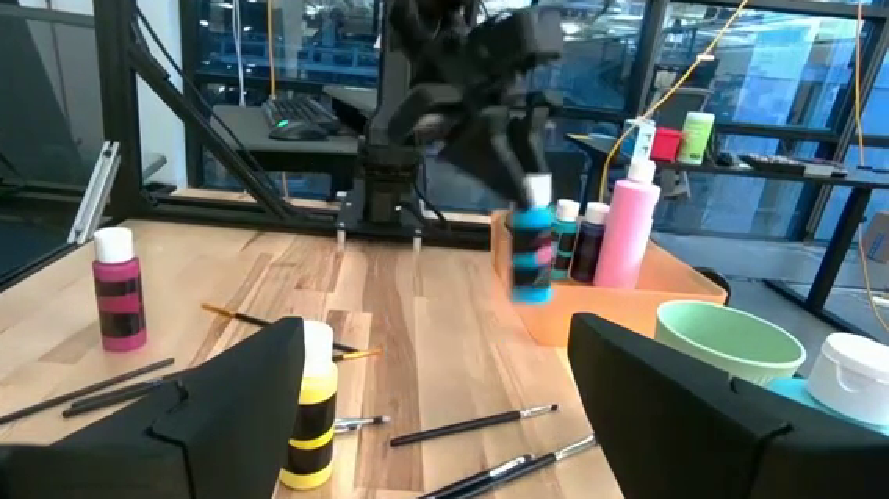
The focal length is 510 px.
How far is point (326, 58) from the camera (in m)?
3.242
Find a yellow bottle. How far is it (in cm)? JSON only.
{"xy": [305, 471], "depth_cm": 29.8}
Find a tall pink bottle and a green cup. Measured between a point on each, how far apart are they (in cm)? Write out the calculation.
Tall pink bottle: at (636, 193), depth ≈ 57.5 cm
Green cup: at (712, 332), depth ≈ 35.1 cm
Offset across the image ≈ 13.0 cm
Depth offset = 57.5 - 35.1 = 22.4 cm
Distance = sqrt(offset across the image^2 + depth offset^2) = sqrt(13.0^2 + 22.4^2) = 25.9 cm
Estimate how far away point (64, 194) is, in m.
0.741
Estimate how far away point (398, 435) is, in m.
0.354
